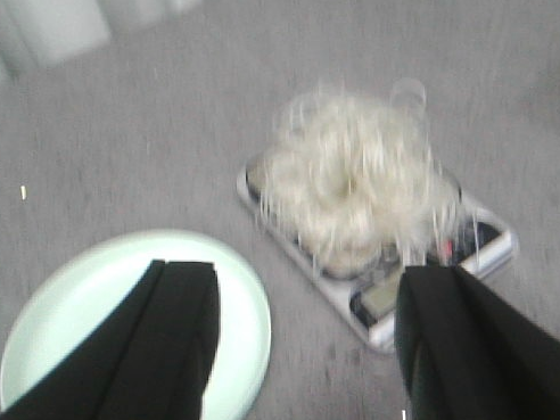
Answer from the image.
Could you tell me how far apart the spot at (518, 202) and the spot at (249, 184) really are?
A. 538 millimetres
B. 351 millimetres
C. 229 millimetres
C.
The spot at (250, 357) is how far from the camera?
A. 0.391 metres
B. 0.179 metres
A.
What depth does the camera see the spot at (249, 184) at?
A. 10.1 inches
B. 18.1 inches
B.
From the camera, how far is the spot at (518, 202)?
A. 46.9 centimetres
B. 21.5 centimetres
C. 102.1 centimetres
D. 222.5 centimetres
A.
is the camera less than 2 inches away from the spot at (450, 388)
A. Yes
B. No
B.
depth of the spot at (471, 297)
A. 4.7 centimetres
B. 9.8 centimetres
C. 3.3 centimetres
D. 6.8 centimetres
B.
